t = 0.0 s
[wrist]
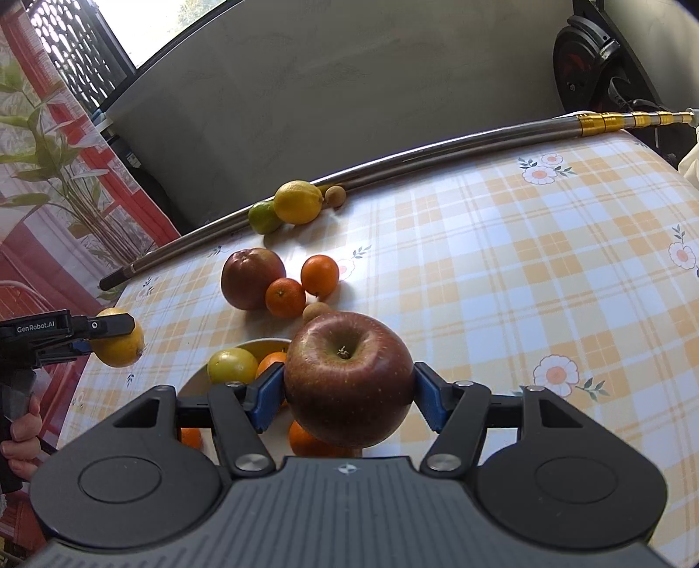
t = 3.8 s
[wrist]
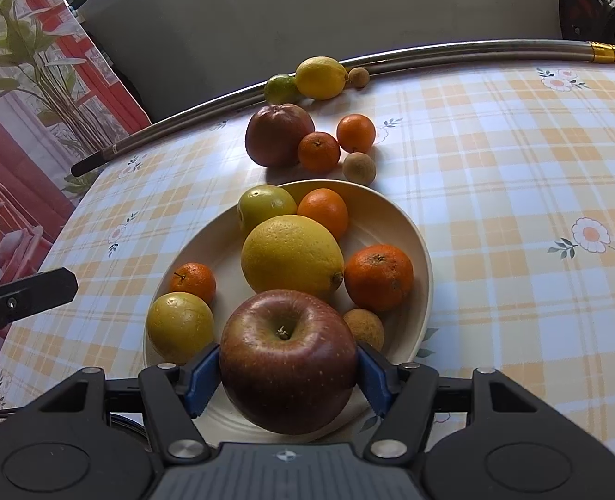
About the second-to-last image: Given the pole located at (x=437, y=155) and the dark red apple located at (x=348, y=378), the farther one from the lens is the pole.
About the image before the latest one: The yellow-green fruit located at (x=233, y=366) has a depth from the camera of 0.24 meters.
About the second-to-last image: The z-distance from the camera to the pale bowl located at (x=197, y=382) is 0.27 meters.
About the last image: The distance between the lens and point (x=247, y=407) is 0.11 meters.
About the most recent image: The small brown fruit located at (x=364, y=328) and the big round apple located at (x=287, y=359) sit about 0.07 meters from each other.
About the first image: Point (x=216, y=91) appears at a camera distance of 1.18 meters.
